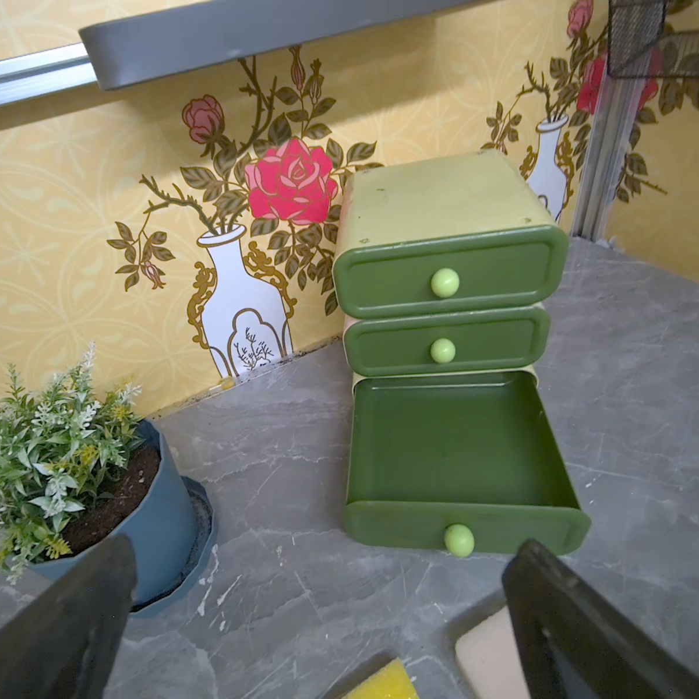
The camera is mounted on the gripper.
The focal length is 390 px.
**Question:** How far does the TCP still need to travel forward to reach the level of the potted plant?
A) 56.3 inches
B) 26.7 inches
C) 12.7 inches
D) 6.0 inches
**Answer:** D) 6.0 inches

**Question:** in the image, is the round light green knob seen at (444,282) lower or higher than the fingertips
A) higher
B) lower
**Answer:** A) higher

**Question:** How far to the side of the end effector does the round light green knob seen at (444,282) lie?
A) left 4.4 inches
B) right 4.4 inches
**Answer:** B) right 4.4 inches

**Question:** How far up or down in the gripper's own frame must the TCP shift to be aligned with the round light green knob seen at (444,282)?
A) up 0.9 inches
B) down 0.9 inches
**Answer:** B) down 0.9 inches

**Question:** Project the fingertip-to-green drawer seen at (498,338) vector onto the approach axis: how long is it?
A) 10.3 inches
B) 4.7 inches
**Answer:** A) 10.3 inches

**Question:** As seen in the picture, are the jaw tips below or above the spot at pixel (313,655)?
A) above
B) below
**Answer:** A) above

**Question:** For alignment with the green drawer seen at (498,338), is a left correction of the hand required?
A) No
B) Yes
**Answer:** A) No

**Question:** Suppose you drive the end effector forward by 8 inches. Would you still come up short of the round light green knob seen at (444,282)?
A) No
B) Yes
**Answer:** B) Yes

